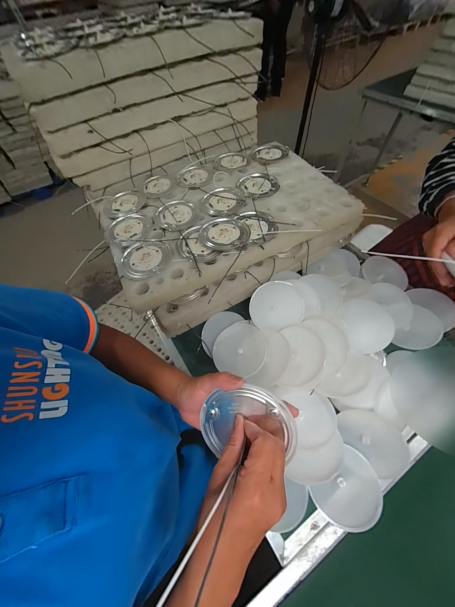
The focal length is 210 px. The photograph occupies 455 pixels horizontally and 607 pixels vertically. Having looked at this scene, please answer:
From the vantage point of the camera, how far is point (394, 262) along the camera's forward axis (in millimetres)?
559

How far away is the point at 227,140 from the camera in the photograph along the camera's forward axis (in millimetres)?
636

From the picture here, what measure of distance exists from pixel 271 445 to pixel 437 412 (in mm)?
470

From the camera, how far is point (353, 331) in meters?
0.431

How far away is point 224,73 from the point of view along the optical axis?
0.515 m

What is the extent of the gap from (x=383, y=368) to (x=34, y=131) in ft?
9.825

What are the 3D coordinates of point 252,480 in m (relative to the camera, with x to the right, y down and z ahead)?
(0.021, 0.146, 0.173)

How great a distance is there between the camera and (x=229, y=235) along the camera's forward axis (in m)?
0.426

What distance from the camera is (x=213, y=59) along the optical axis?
1.639 feet

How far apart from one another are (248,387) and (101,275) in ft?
5.860

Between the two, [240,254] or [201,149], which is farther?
[201,149]

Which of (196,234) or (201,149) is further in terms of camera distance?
(201,149)

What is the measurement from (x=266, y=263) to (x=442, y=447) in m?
0.500

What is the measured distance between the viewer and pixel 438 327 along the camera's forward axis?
1.505 ft

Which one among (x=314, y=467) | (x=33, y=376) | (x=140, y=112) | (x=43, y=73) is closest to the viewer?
(x=33, y=376)

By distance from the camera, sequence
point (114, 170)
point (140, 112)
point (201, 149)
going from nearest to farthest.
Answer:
point (140, 112), point (114, 170), point (201, 149)

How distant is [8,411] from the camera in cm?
14.7

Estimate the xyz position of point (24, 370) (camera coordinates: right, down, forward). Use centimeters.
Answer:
(-16.0, 5.2, 16.5)

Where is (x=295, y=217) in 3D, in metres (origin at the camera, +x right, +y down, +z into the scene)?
(0.153, -0.193, 0.472)

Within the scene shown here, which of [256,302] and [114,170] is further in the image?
[114,170]

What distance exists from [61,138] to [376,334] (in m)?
0.775

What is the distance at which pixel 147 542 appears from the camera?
181mm

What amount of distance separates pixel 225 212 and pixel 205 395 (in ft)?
1.279
